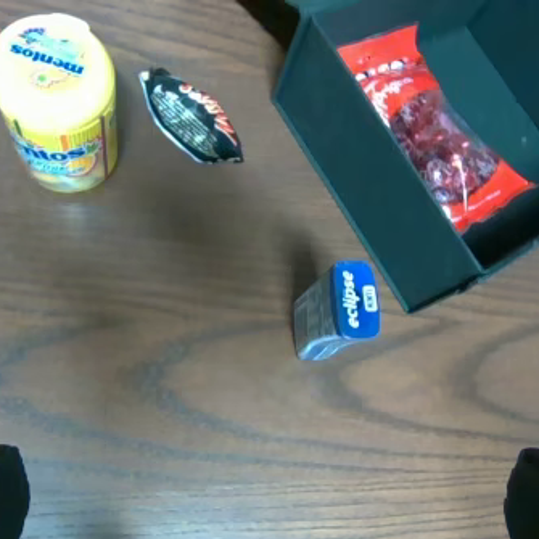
Sliding the camera sideways to get the lid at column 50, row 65 out of the shot quickest, which way should it move, right or left?
Right

Which way would a fan aimed from the lid at the black snack packet at column 189, row 115 push the air, right or left as seen by the camera?
Right

